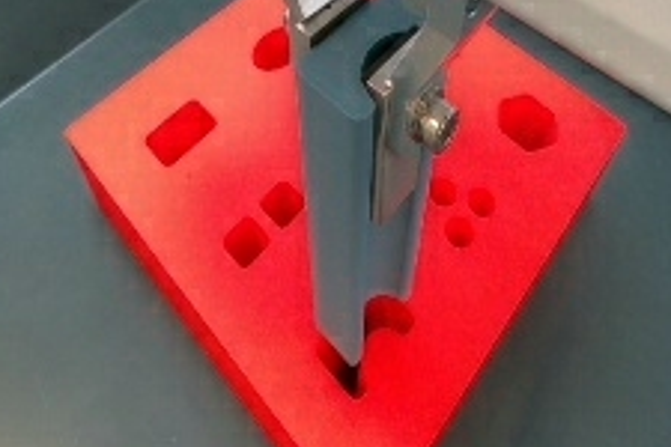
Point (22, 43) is 2.0 cm above the tabletop.
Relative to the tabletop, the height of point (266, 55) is 4.0 cm.
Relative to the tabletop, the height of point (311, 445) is 4.9 cm.
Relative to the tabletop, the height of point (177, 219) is 4.9 cm.
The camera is 23.5 cm above the tabletop.
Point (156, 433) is 0.0 cm above the tabletop.
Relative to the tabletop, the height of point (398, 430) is 4.9 cm.
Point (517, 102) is 4.6 cm above the tabletop.
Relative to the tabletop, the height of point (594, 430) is 0.0 cm.
